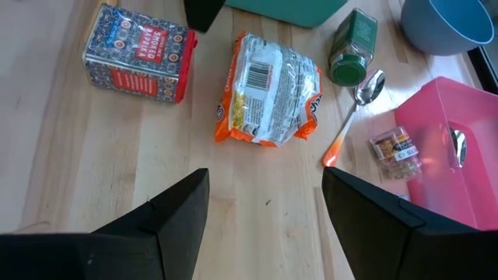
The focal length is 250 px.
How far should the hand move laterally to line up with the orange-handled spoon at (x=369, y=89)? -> 14.9 centimetres to the right.
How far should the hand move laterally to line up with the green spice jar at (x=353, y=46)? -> 12.2 centimetres to the right.
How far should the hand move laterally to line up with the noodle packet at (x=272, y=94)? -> 1.4 centimetres to the right.
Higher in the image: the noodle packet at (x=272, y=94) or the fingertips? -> The noodle packet at (x=272, y=94).
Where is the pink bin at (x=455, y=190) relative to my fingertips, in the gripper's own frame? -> 21.1 centimetres to the right, then 9.1 centimetres down, then 13.5 centimetres forward.
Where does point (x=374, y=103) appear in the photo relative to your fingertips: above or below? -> Above.
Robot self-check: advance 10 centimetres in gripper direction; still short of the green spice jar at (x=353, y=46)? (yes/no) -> Yes.
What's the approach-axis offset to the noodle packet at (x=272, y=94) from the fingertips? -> Roughly 15.9 centimetres.
